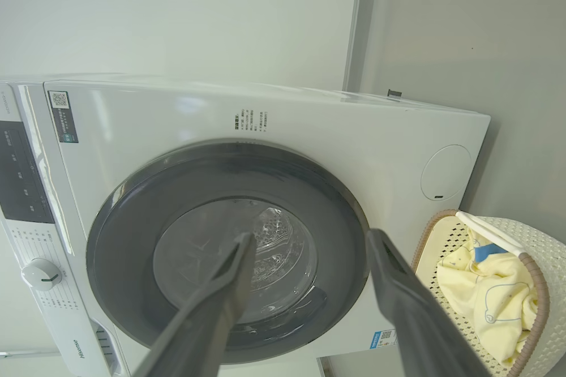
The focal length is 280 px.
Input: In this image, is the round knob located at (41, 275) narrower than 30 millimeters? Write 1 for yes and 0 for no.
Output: 0
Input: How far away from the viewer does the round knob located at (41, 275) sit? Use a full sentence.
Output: Looking through the camera, the round knob located at (41, 275) is about 43.9 centimeters away.
